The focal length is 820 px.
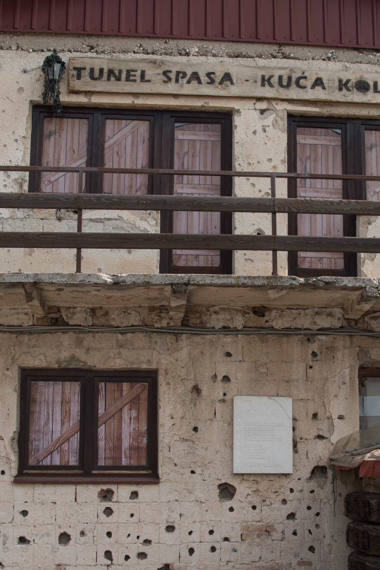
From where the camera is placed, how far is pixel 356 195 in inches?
396

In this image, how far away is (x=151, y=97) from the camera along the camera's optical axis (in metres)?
10.0

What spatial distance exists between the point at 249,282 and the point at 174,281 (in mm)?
772

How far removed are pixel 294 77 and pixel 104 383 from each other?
14.3 ft

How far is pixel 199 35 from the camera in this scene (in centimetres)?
1020

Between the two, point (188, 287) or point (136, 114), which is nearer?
point (188, 287)

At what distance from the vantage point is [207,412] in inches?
354

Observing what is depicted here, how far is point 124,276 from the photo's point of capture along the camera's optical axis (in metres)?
8.42

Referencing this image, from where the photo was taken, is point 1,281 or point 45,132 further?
point 45,132

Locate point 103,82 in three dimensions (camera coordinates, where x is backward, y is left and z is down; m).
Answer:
(-10.00, 1.01, -2.40)

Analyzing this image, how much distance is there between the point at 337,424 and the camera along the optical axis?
903 cm

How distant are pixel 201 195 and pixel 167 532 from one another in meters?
3.72

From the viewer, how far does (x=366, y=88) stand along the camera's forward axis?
10.2 metres

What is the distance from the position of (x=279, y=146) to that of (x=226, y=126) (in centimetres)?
73

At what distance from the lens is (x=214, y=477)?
8.81m

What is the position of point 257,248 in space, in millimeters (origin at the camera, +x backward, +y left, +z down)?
(-8573, -713, -379)

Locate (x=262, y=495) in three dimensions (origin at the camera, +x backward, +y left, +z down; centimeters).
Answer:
(-879, -80, 230)

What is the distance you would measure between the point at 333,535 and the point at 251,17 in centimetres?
633

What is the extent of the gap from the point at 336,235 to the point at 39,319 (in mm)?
3736

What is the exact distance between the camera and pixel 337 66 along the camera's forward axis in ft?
33.5
